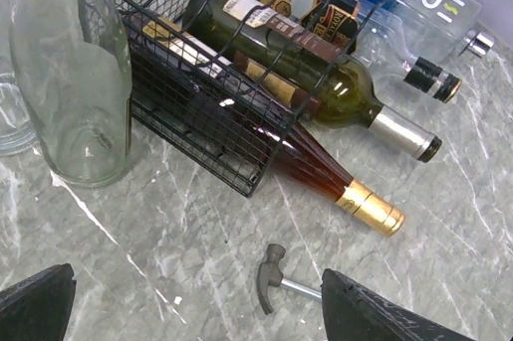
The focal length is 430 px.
> Which half of the picture would contain the gold foil cap at (x=363, y=204), right or left, after a flip that keeps the top and bottom edges where they are?
left
> With x increasing rightward, is the step dx from the gold foil cap at (x=363, y=204) to the image centre positive?
no
